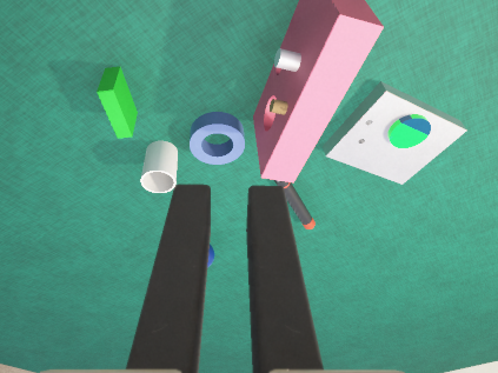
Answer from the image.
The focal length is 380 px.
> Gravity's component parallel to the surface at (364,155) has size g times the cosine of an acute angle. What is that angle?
90 deg.
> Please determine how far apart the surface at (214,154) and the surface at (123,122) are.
0.101 m.
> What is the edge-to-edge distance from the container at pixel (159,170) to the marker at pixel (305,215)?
0.098 m.
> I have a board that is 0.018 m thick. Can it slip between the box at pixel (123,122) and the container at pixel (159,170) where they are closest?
Yes.
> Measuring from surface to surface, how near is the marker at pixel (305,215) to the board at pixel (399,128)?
0.052 m.
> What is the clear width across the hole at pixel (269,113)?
0.031 m.
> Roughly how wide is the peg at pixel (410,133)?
0.040 m.
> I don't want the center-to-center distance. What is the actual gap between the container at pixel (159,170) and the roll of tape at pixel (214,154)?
0.020 m.
